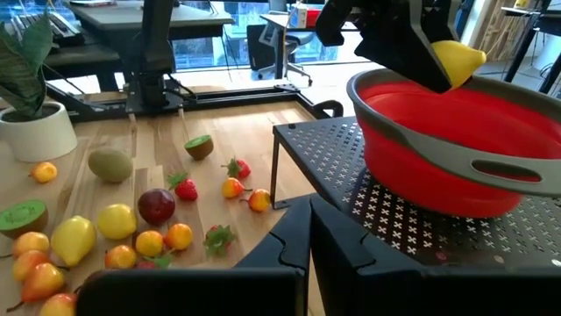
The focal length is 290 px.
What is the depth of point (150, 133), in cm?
59.9
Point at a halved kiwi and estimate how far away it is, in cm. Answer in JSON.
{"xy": [24, 218], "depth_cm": 34.3}
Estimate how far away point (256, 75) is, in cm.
356.1
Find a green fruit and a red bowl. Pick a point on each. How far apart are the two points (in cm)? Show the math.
Green fruit: at (110, 162), depth ≈ 44.2 cm
Red bowl: at (493, 125), depth ≈ 29.7 cm
Offset in the image plane ≈ 49.6 cm
Depth offset = 44.2 - 29.7 = 14.5 cm
Straight-line distance = sqrt(offset in the image plane^2 + depth offset^2) = sqrt(49.6^2 + 14.5^2) = 51.7 cm
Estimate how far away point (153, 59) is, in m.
0.596
